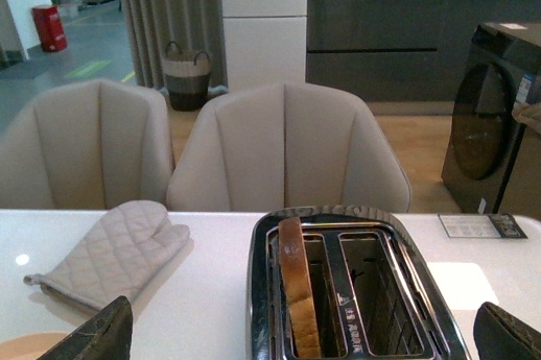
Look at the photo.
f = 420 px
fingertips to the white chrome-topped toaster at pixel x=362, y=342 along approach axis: 5.1 inches.
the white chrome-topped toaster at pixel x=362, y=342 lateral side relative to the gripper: Right.
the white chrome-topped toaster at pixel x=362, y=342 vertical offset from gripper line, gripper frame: Down by 5.8 inches.
